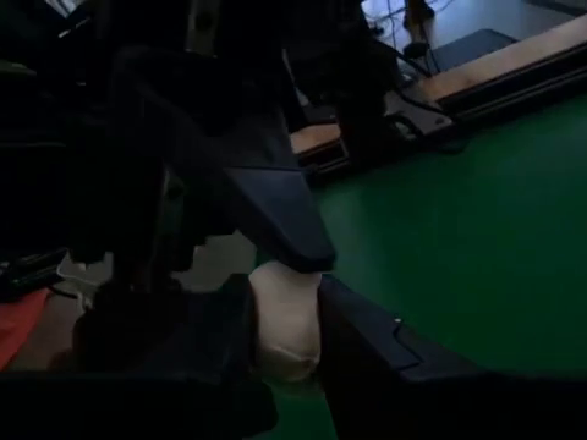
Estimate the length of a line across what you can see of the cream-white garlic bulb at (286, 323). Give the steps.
Physical span ≈ 1.5 cm
Endpoints: (257, 323), (319, 323)
Span in pixels = 319 − 257 = 62 px
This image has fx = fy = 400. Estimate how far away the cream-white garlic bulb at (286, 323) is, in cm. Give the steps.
Depth = focal length × physical span / span in pixels = 400 × 1.5 / 62 = 9.7 cm
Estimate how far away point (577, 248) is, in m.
0.269
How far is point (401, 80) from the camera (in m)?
0.436
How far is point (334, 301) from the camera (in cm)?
8.7
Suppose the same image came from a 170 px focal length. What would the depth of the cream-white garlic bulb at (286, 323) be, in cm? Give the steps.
Depth = focal length × physical span / span in pixels = 170 × 1.5 / 62 = 4.1 cm
